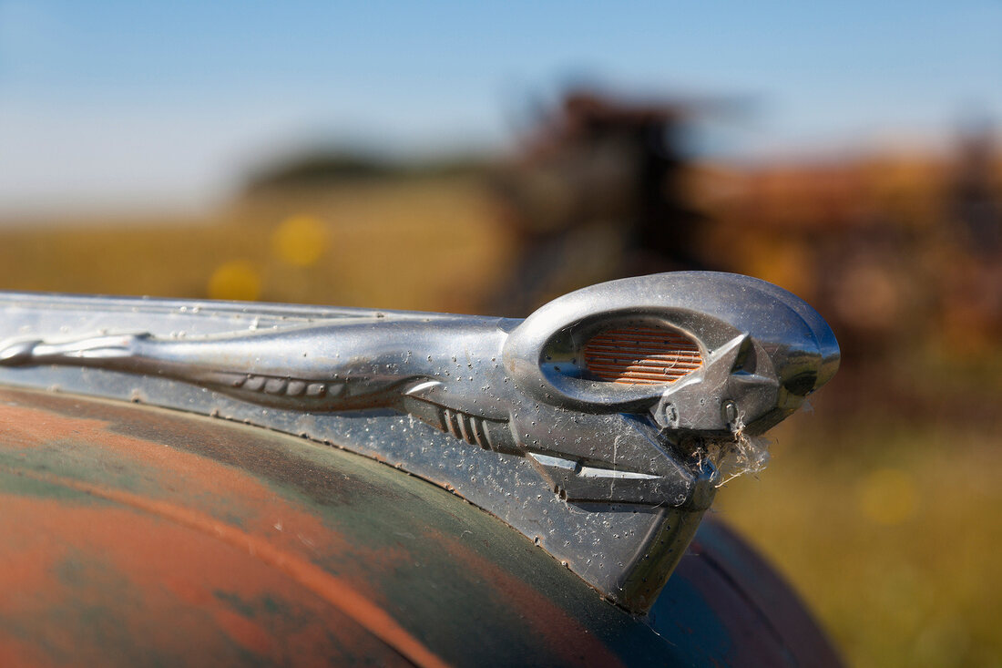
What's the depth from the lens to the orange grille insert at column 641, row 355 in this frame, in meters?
About 0.365 meters from the camera.

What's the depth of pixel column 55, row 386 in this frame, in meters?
About 0.427 meters from the camera.

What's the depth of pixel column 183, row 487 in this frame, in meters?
About 0.343 meters from the camera.

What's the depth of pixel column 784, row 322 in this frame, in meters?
About 0.349 meters from the camera.

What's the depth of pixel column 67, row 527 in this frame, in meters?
About 0.321 meters from the camera.

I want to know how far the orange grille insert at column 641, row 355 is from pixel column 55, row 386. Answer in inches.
~7.1 inches

